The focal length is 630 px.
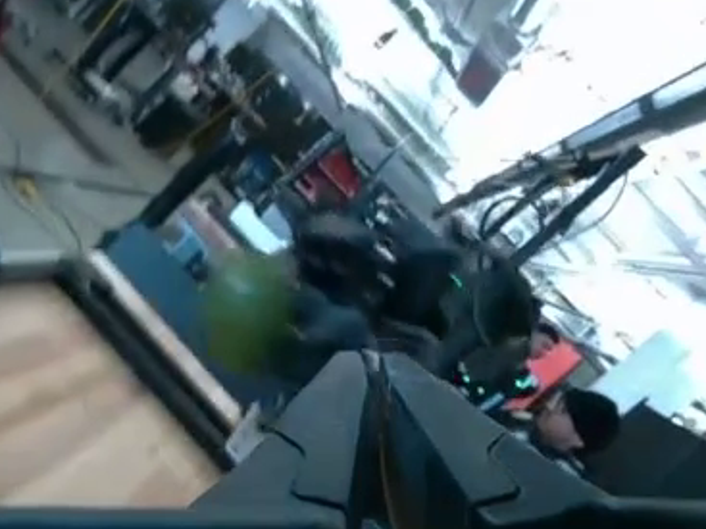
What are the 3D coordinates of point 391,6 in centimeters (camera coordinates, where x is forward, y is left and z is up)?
(485.7, -28.8, 198.8)

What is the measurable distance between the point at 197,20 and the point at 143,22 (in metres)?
0.452

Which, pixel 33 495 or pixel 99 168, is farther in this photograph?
pixel 99 168

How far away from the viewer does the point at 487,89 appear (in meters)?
4.706

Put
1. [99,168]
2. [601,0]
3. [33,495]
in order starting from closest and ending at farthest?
[33,495]
[601,0]
[99,168]

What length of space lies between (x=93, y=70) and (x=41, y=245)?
292.2 cm

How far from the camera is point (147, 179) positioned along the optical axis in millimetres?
5165

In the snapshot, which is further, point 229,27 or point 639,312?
point 229,27

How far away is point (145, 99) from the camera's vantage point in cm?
528.5

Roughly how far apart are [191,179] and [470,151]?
230.7cm

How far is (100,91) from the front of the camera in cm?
525.2

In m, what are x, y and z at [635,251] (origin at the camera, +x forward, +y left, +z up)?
(4.755, -2.101, 0.099)

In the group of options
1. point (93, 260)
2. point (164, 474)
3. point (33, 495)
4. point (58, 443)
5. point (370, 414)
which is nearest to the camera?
point (370, 414)

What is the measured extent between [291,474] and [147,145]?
19.106 feet

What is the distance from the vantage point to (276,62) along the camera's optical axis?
5.062 metres

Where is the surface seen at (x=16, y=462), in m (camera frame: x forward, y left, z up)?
(0.454, 0.255, -0.150)

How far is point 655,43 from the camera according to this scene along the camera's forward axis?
11.372 feet

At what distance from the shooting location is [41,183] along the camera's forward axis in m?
3.348

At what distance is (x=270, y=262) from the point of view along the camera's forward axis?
36.2 cm

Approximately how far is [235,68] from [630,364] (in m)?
3.833

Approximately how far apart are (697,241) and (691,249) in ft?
0.239

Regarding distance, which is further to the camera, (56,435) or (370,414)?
(56,435)

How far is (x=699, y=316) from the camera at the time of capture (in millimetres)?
4567
